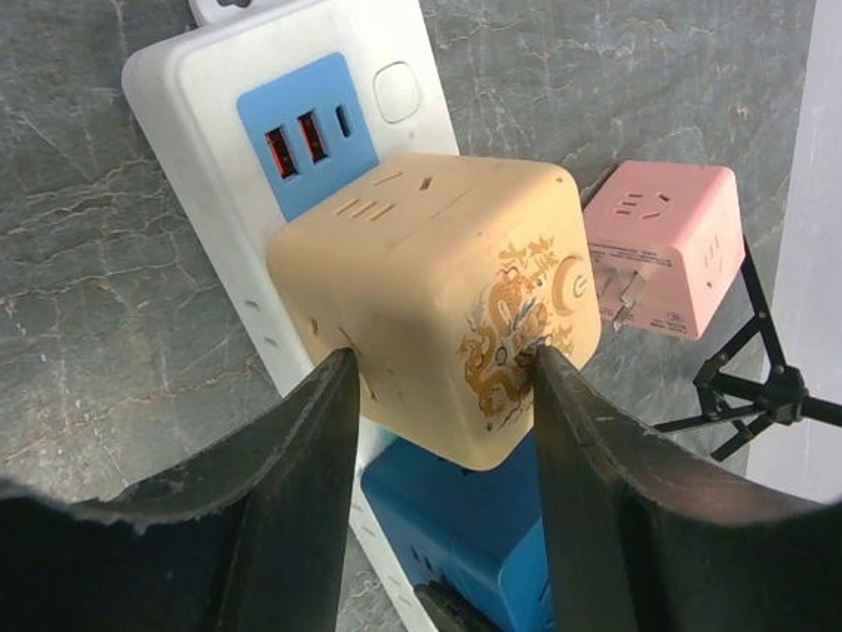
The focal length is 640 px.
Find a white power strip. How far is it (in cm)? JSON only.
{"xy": [291, 92], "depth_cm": 15.3}
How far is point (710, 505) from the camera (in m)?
0.06
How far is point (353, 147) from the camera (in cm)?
16.8
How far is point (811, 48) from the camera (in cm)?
55.2
